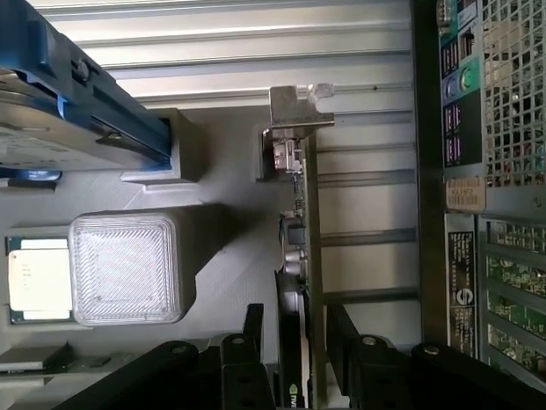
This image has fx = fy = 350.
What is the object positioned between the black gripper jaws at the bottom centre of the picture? A graphics card
Find the distance between the spot at [411, 70] and the camera. Give it in millimetres. 229 mm
Which would the camera see as farther away: the processor at [38, 280] or the point at [185, 248]? The processor
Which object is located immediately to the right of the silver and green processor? A translucent plastic container
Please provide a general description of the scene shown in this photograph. The photograph shows computer hardware on a grey surface, viewed from above a black gripper. Various components and a translucent container are arranged towards the left and centre. Part of a computer with ports and metal grilles is visible along the right side.
Report the depth value at the spot at [299, 62]. Give it in millimetres. 229 mm
What's nearer the camera in this picture, the spot at [186, 157] or the gpu at [299, 230]? The gpu at [299, 230]
